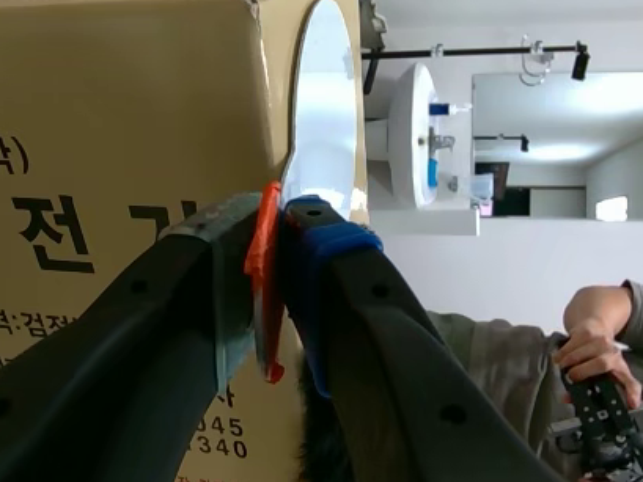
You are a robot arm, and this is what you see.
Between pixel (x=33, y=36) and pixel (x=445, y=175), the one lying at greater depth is pixel (x=445, y=175).
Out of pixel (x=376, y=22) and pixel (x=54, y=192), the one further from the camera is pixel (x=376, y=22).
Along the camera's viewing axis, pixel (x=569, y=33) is 2.26 metres out.
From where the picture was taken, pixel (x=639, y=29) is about 2.20 metres away.
